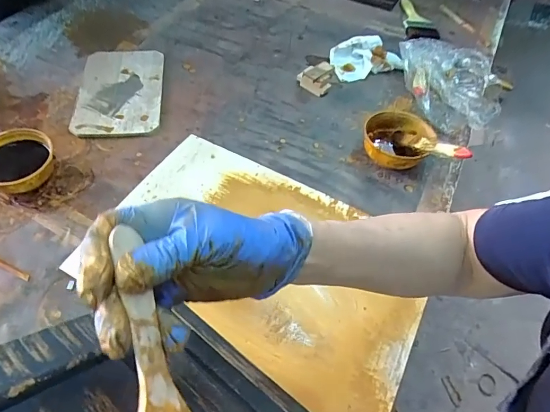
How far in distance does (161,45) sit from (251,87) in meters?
0.28

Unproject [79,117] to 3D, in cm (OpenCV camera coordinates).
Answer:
(-35.2, -16.0, 66.8)

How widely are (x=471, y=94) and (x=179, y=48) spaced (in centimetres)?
57.7

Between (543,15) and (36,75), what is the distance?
210.2 centimetres

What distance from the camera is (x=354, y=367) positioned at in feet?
1.57

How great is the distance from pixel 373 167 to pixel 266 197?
0.19 meters

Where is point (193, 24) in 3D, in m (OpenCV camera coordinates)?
(-0.187, -0.412, 0.866)

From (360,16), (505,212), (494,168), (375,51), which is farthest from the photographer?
(494,168)

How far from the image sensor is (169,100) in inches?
28.35

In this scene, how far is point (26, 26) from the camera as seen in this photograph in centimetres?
83.7

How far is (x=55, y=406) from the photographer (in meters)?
0.21

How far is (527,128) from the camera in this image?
1.68m

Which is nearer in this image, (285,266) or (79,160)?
(285,266)

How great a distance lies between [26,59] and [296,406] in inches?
32.97

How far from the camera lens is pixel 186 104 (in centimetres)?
71.5

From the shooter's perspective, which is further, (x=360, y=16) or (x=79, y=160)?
(x=360, y=16)

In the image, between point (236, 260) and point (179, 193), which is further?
point (179, 193)

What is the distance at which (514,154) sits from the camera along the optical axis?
166.3 centimetres

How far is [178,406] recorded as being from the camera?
189 mm

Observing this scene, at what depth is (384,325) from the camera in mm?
514

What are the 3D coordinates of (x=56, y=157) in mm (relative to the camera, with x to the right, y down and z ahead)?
(-373, -83, 631)

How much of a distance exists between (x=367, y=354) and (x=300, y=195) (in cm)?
24.5

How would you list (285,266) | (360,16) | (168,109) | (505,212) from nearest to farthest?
(285,266)
(505,212)
(168,109)
(360,16)
